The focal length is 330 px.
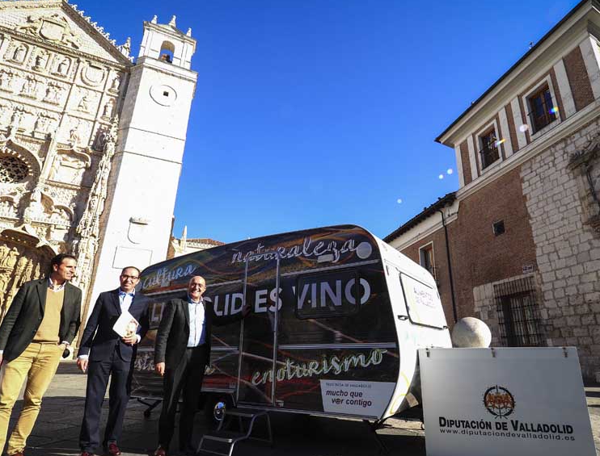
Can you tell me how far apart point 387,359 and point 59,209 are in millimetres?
18826

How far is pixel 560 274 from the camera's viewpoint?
34.6 feet

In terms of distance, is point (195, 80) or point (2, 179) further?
point (195, 80)

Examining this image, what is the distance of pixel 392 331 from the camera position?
3.28m

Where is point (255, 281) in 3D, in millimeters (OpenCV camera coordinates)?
(-565, 709, 4379)

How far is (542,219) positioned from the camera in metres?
11.4

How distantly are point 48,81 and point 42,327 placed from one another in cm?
2217

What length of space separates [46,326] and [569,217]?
13.5 meters

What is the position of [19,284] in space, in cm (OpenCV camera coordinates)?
(-1245, 256, 1529)

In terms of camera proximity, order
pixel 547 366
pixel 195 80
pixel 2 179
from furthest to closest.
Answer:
1. pixel 195 80
2. pixel 2 179
3. pixel 547 366

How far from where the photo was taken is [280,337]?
12.8 feet

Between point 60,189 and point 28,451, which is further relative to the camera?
point 60,189

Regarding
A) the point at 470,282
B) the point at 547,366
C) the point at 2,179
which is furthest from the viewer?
the point at 2,179

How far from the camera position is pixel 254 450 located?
3.63 metres

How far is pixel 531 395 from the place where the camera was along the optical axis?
3.09m

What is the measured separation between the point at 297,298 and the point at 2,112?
71.9 feet

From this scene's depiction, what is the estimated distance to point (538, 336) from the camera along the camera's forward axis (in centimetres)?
1099

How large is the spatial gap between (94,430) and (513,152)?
15.5m

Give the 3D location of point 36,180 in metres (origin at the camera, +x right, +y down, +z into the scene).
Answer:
(-12.90, -2.30, 17.06)

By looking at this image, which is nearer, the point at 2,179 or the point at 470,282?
the point at 470,282

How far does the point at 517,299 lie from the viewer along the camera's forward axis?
12.0 metres

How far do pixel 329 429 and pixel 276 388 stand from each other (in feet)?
5.11

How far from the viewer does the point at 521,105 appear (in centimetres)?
1354
